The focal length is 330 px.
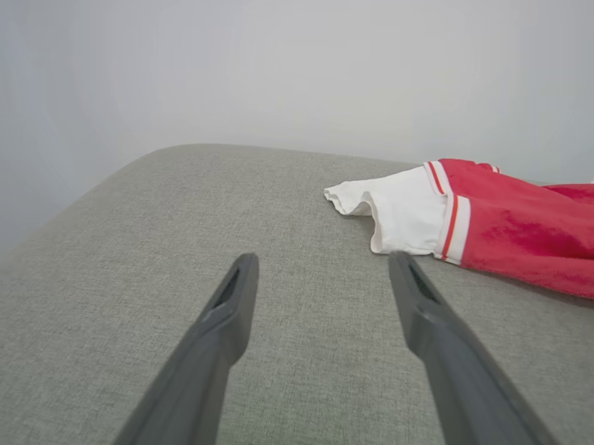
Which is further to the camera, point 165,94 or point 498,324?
point 165,94

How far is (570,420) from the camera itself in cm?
16.2

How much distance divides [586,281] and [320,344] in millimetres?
184

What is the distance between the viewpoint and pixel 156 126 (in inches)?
25.96

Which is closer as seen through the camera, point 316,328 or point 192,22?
point 316,328

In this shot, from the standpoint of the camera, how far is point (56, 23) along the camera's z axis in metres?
0.58

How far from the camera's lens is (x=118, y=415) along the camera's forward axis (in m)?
0.18

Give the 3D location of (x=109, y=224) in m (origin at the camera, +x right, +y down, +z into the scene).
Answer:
(-0.176, 0.001, 0.321)

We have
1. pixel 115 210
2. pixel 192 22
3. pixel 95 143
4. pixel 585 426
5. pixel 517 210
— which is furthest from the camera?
pixel 95 143

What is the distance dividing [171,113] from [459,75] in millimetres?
513

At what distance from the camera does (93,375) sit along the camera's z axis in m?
0.20

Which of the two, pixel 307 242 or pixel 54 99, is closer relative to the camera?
pixel 307 242

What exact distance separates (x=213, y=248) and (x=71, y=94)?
1.967ft

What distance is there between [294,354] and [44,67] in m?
0.74

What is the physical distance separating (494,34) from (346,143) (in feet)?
0.92

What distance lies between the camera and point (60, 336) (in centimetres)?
22.0

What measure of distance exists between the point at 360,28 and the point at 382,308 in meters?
0.43

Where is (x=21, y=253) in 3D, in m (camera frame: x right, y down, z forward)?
(-0.240, 0.027, 0.300)

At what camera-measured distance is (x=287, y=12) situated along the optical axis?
0.47 meters

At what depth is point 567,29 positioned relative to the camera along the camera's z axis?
41.4 cm

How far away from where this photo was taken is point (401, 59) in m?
0.49

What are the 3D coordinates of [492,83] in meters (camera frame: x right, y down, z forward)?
(0.304, -0.219, 0.480)

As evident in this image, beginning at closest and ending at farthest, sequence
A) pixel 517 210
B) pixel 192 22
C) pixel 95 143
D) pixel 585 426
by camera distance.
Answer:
pixel 585 426 < pixel 517 210 < pixel 192 22 < pixel 95 143
